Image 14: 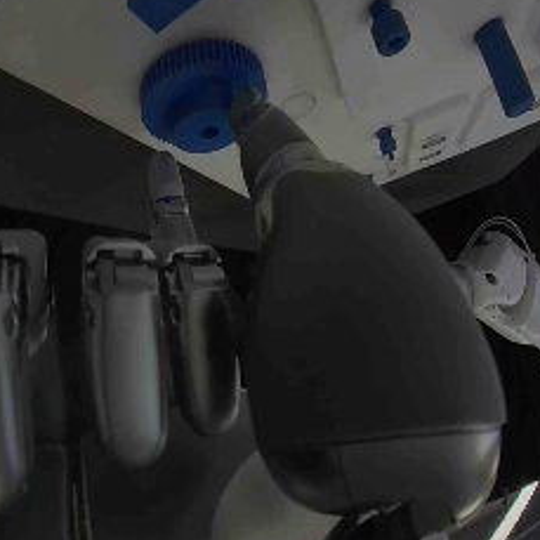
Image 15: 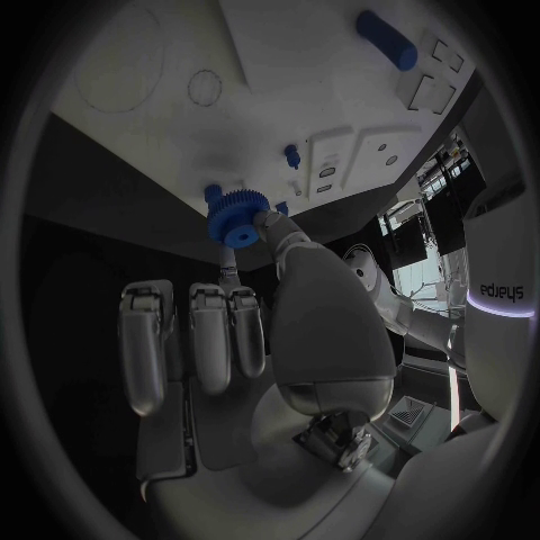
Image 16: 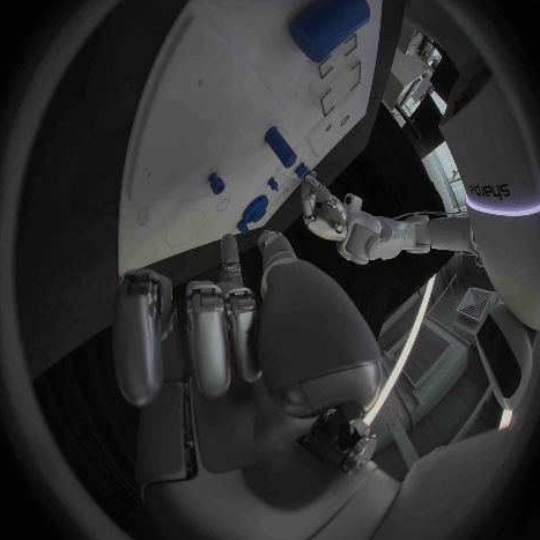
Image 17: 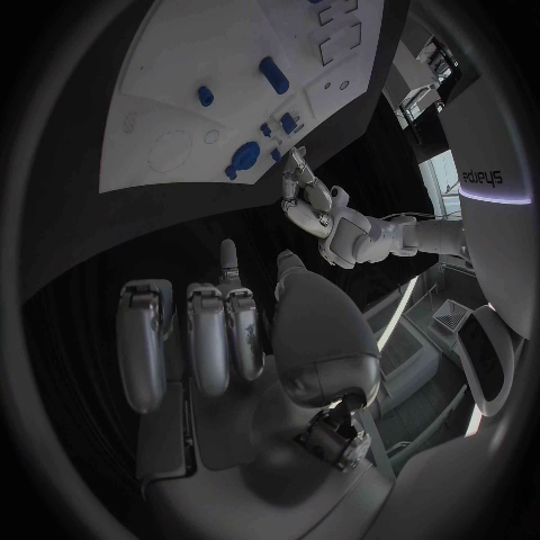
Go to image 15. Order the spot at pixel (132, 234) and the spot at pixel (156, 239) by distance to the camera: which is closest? the spot at pixel (132, 234)
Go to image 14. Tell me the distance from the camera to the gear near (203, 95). 0.117 m
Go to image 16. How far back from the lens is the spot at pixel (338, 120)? 0.211 m
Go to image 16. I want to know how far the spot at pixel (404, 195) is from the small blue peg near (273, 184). 1.702 m
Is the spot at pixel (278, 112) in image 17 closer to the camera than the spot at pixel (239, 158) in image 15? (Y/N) N
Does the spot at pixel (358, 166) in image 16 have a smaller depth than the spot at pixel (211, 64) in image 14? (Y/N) N
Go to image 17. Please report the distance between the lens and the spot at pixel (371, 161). 1.143 m
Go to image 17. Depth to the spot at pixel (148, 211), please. 0.223 m
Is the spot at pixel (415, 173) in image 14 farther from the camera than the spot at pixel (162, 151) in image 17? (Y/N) Y
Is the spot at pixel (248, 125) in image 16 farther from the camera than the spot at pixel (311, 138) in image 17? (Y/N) N
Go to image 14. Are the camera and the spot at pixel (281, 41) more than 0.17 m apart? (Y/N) N
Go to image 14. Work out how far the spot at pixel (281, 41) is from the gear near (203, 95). 0.040 m
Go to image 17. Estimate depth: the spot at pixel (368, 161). 1.157 m
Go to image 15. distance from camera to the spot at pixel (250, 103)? 0.088 m
